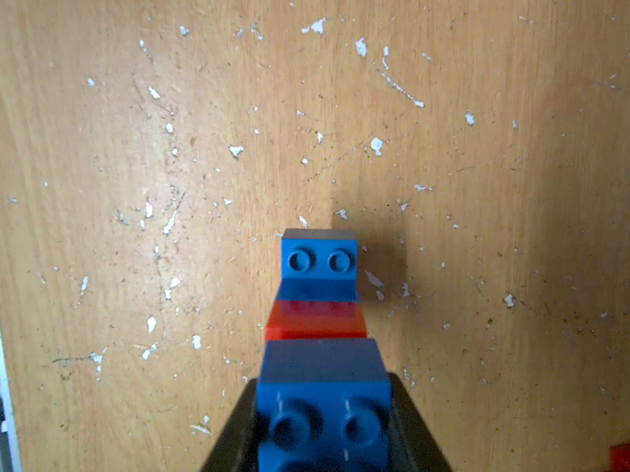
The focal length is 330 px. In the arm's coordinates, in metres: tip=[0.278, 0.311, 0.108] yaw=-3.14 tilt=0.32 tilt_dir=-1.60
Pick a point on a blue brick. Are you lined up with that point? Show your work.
Blue brick: at (324, 392)
Where the gripper would land: (314, 395)
Error right in the image ≈ 0.002 m
Error up in the image ≈ 0.014 m
Image right, in the arm's axes = (cos(yaw), sin(yaw)) = (cos(-3.14), sin(-3.14)) = (-1.000, -0.002)
Image up, in the arm's axes = (-sin(yaw), cos(yaw)) = (0.002, -1.000)
Move = error right × image right + error up × image up = 0.002 × (-1.000, -0.002) + 0.014 × (0.002, -1.000) = (-0.002, -0.014) m
Goal = tip + move = (0.278, 0.311) + (-0.002, -0.014) = (0.276, 0.297) m
Distance to move = √((-0.002)² + (-0.014)²) = 0.014 m
Lined up (within 0.02 m)? 0.014 < 0.02, so yes
